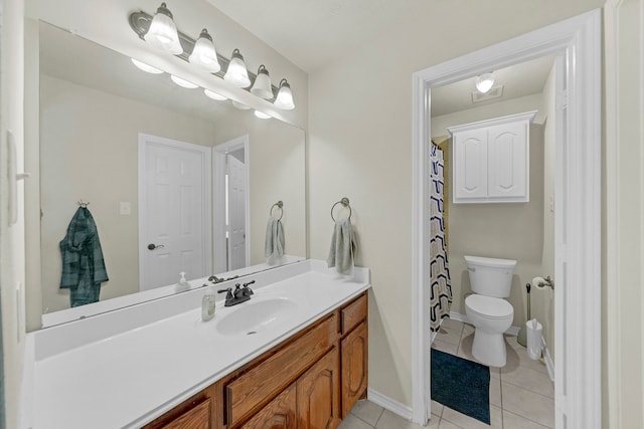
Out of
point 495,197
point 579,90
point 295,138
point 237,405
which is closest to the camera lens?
point 237,405

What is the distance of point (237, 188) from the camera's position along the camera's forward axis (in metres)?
1.56

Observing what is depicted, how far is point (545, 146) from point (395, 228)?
1782mm

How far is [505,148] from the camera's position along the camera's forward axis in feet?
7.70

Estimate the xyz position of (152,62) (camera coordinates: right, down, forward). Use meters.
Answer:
(-0.77, -0.69, 1.12)

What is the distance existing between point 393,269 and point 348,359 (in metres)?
0.59

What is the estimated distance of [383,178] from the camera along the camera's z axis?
62.2 inches

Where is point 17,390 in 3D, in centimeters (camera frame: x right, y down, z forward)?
(-65, 37, 52)

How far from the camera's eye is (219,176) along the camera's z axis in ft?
4.67

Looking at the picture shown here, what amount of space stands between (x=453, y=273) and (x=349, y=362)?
1919mm

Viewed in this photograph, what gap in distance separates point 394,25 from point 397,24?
0.7 inches

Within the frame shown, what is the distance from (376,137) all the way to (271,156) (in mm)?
745

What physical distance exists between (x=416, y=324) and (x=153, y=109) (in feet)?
5.89

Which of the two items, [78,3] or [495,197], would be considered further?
[495,197]

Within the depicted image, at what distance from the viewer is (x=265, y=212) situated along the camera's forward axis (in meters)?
1.75

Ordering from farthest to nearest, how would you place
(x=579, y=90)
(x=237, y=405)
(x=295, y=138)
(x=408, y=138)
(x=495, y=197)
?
(x=495, y=197)
(x=295, y=138)
(x=408, y=138)
(x=579, y=90)
(x=237, y=405)

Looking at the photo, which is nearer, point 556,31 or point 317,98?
point 556,31

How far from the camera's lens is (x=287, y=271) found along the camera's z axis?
69.3 inches

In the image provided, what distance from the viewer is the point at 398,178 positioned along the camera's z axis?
1.52 meters

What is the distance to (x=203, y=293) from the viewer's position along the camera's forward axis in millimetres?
1274

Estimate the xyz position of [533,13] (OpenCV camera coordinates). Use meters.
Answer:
(0.97, -0.92, 1.12)

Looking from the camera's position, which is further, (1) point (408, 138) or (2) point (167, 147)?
(1) point (408, 138)

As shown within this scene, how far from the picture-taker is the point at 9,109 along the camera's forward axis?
42cm
